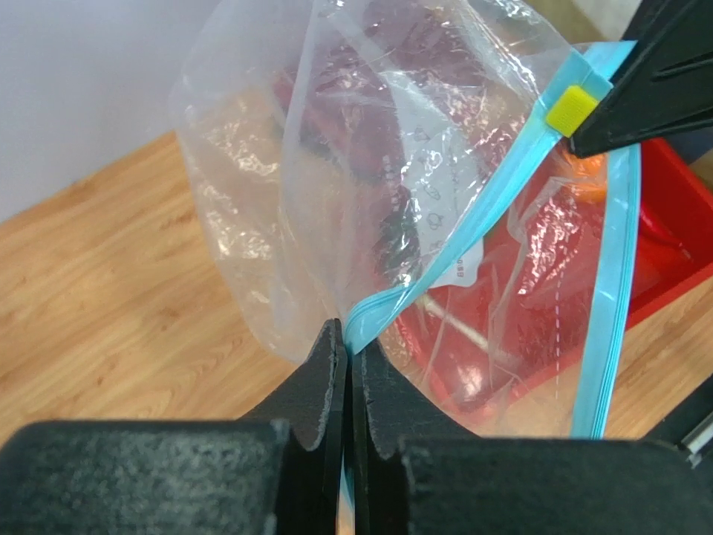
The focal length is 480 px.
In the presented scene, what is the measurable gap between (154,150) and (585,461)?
2.445ft

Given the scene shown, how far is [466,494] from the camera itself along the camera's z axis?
30 mm

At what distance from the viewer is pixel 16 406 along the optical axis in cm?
56.6

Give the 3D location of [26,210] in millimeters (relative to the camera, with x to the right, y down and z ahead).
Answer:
(-451, -78, 650)

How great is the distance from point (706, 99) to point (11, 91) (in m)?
0.617

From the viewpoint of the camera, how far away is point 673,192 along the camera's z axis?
2.076ft

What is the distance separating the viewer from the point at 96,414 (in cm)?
56.7

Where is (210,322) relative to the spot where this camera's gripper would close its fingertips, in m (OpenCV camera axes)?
(-0.183, 0.050, 0.460)

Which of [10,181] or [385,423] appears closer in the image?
[385,423]

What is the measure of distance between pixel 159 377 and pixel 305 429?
1.880 ft

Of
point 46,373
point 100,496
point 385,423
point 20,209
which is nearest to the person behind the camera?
point 100,496

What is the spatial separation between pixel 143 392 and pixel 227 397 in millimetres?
102

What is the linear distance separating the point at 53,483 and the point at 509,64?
0.145m

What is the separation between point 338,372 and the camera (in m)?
0.102

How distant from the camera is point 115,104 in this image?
0.606 m

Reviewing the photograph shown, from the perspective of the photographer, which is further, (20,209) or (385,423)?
(20,209)

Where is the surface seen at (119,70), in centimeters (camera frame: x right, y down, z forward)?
(-28.4, -23.6, 57.4)

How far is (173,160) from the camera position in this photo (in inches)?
26.91

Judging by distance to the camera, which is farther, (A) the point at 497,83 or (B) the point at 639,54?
(B) the point at 639,54

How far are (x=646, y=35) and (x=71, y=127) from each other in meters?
0.629

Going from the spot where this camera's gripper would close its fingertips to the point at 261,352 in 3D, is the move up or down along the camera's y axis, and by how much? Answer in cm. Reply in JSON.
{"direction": "down", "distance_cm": 8.6}

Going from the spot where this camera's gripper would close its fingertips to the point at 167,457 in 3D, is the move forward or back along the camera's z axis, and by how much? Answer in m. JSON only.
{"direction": "back", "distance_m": 0.117}

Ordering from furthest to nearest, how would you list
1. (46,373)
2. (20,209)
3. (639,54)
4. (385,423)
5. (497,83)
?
(20,209)
(46,373)
(639,54)
(497,83)
(385,423)

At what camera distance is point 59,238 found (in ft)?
2.094

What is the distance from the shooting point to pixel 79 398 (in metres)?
0.572

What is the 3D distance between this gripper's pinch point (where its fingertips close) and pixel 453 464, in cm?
11.8

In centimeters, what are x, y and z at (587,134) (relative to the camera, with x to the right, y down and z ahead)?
(9.0, -5.2, 18.9)
